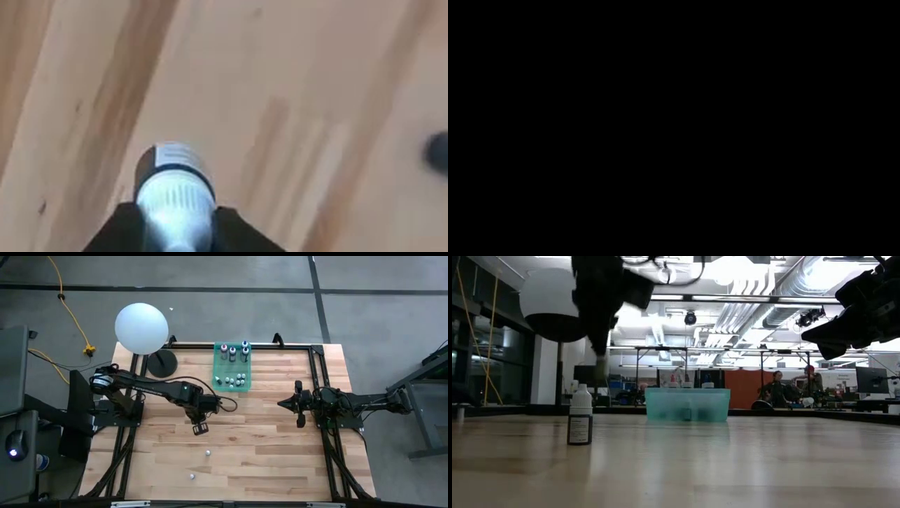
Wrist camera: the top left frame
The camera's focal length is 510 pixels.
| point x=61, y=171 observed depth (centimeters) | 20.2 |
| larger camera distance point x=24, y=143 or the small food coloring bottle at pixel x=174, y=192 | point x=24, y=143 |
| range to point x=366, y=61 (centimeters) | 22.5 |
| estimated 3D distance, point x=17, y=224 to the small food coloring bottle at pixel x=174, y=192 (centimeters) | 12.7 |
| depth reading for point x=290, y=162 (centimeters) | 22.6 |
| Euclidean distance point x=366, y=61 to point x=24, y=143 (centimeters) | 14.5 |
